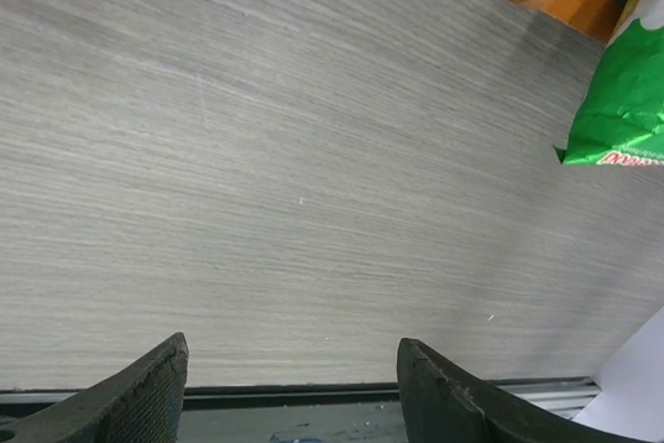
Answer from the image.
Forward distance along the tool axis, fingertips to the green bag at (x=641, y=113)? Reply in plain English.
Answer:
I'd say 134 millimetres.
Left/right offset of the green bag at (x=641, y=113) with respect to the end effector? Reply in plain English.
Answer:
Approximately 170 millimetres to the right.
